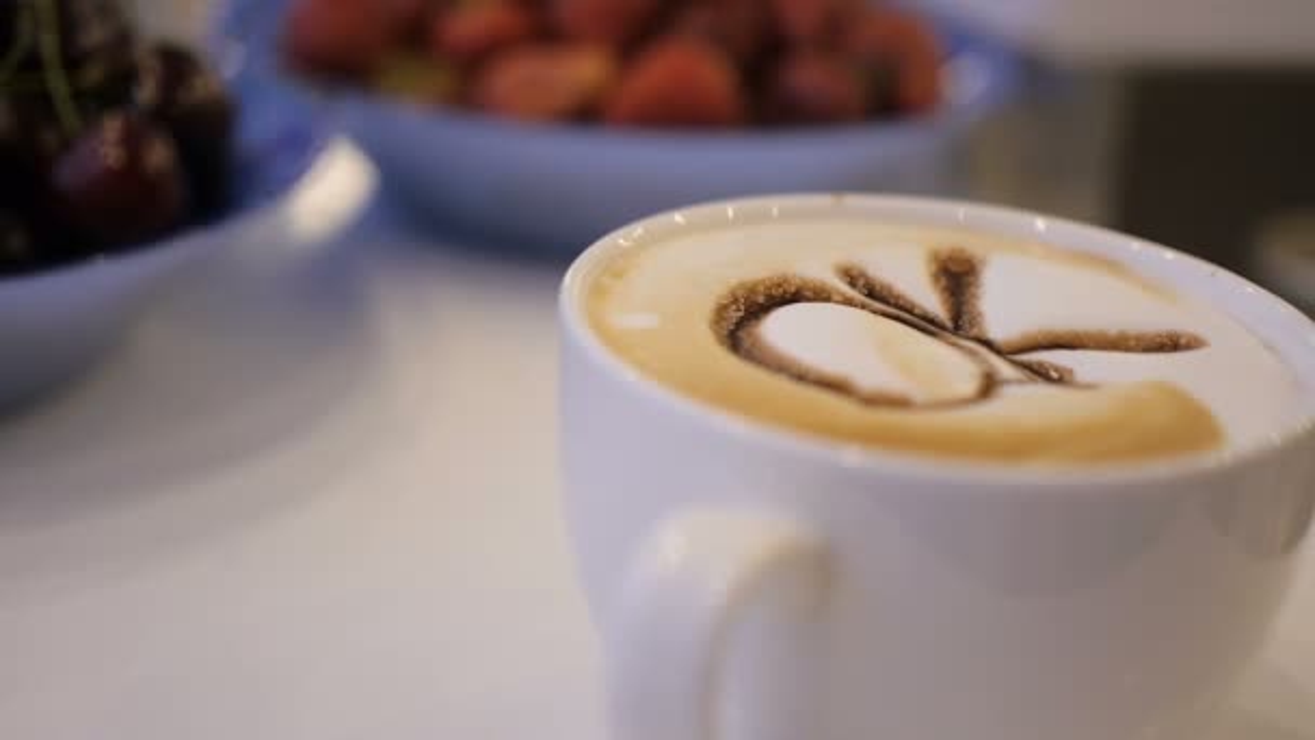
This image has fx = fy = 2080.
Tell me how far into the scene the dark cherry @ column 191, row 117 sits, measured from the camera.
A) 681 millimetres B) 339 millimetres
B
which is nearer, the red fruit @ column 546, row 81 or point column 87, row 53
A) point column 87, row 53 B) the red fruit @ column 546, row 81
A
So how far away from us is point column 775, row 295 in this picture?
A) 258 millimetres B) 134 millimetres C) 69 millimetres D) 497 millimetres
A
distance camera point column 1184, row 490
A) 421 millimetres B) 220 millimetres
B
